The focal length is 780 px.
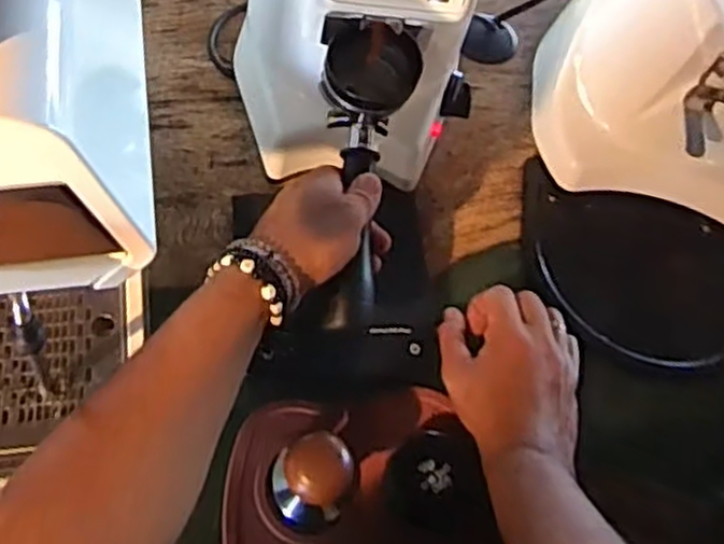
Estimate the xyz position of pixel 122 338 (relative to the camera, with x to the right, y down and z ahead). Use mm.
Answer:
(-155, 42, 495)

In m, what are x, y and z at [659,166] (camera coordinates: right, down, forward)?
(0.251, -0.096, 0.715)

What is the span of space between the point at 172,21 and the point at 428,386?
1.421 ft

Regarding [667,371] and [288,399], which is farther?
[667,371]

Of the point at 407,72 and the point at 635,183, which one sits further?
the point at 635,183

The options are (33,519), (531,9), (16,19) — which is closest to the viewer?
(16,19)

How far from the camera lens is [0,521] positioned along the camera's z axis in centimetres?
37.7

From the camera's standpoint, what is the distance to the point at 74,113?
22.7 cm

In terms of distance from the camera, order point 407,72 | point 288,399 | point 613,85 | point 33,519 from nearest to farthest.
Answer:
point 33,519 < point 407,72 < point 288,399 < point 613,85

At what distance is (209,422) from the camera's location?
44.4cm

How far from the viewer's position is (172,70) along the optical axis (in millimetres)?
734

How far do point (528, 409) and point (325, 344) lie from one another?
0.502 feet

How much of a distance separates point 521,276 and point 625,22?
0.227m

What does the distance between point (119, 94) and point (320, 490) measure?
344 mm

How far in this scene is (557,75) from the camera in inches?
28.53

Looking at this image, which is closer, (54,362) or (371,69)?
(54,362)

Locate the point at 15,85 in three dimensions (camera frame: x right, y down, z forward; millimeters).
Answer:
(-98, -52, 204)

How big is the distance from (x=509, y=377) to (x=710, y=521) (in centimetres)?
18.4

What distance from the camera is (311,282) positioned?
0.496 m

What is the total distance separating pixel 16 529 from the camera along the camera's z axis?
14.82 inches

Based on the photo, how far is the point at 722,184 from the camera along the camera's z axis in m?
0.724

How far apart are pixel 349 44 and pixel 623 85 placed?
0.253 meters

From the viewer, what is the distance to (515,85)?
79.2 cm
